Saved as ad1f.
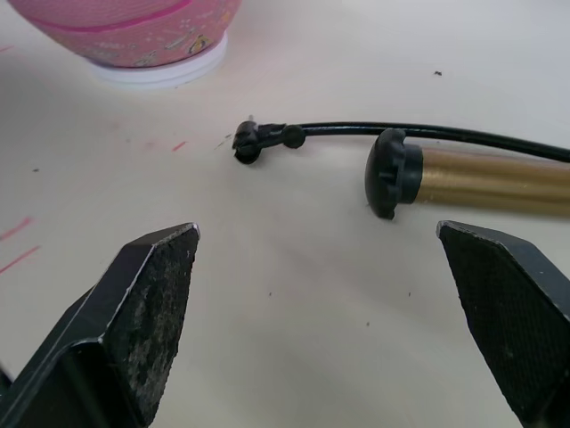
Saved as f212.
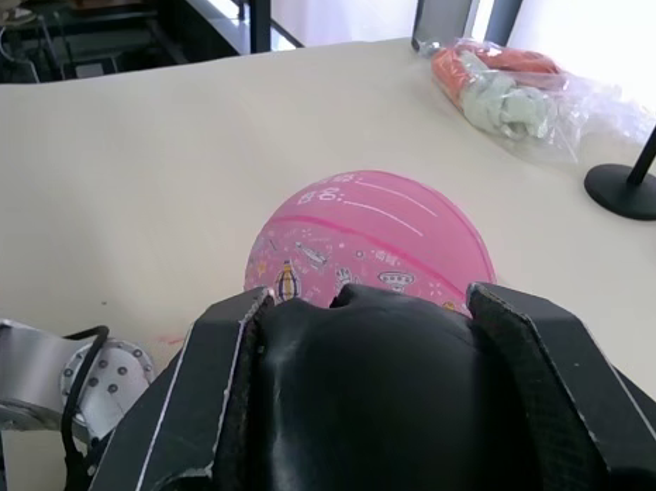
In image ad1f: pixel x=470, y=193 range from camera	18 cm.
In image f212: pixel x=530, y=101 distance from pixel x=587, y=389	70 cm.
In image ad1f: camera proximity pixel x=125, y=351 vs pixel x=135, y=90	Pixel x=125, y=351.
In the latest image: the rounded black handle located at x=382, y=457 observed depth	6 cm.
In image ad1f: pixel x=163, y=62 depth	28 cm.
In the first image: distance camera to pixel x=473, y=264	8 cm.
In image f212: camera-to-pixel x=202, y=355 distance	7 cm.
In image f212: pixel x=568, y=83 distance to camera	72 cm.
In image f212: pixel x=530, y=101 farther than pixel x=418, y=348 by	62 cm.
